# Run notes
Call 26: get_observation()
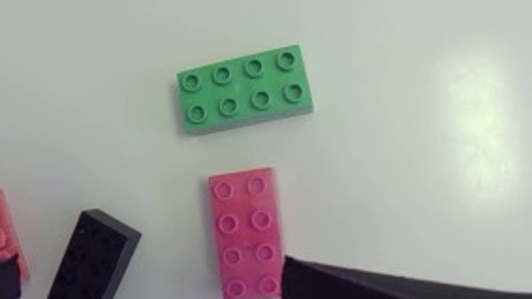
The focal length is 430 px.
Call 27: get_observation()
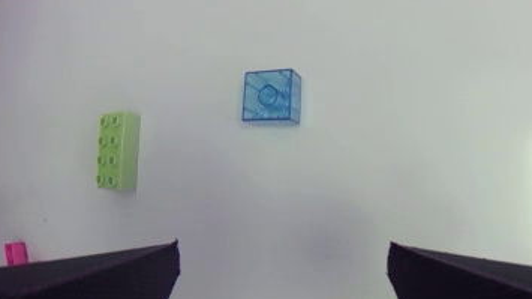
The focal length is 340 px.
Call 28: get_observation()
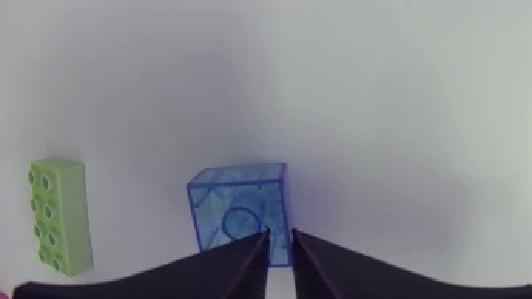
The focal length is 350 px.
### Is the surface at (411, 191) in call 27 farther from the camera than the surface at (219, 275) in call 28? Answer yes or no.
yes

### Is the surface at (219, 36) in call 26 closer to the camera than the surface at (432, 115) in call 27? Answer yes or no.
no

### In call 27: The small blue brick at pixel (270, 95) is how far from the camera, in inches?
approx. 8 in

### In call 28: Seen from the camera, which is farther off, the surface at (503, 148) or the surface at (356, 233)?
the surface at (356, 233)

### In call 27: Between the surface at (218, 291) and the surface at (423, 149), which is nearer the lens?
the surface at (423, 149)

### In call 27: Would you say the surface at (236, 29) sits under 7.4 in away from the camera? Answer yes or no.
no

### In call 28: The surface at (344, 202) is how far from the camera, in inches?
approx. 5 in

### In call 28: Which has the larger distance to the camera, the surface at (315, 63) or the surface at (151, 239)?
the surface at (151, 239)

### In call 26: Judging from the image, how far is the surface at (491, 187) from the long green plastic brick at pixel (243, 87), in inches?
approx. 6 in

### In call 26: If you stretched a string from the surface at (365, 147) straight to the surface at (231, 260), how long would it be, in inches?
approx. 3 in

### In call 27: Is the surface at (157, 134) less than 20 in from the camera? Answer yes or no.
yes

